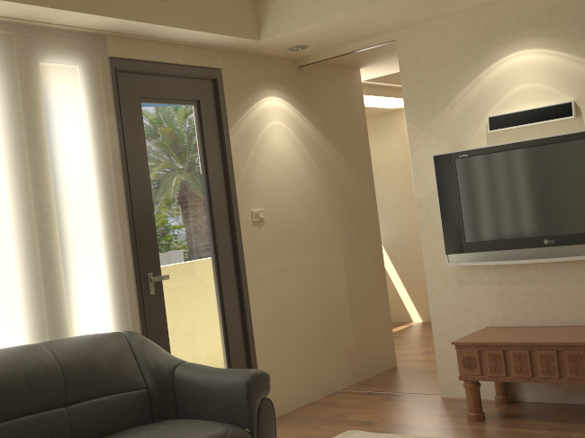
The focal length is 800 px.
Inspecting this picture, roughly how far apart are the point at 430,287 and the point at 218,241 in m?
1.53

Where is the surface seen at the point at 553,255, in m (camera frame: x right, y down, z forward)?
(1.61, 0.23, 5.00)

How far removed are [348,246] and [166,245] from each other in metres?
1.97

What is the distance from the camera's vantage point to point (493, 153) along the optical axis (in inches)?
203

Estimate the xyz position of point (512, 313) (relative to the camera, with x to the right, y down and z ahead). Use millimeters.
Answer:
(1441, 619, 5296)

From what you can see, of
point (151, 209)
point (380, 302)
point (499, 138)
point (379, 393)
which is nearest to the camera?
point (151, 209)

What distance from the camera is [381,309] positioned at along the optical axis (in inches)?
270

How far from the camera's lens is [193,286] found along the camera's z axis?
518 centimetres

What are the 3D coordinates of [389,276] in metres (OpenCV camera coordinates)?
(1.16, 0.69, 9.61)

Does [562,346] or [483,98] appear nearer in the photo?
[562,346]

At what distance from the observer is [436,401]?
18.2 feet

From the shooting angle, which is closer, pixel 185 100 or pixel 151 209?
pixel 151 209

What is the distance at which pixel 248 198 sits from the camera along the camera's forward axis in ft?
18.4

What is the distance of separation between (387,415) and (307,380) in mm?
799

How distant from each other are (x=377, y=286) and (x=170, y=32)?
9.82ft

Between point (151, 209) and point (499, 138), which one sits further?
point (499, 138)

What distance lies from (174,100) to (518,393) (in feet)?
9.74

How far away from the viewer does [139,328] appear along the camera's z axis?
4.70m

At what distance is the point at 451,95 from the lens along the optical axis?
544cm

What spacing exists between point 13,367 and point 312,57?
11.3 feet

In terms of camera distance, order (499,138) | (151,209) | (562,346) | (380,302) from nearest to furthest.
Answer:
1. (562,346)
2. (151,209)
3. (499,138)
4. (380,302)

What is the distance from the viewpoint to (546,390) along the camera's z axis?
17.0 ft

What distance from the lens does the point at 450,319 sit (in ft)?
18.3
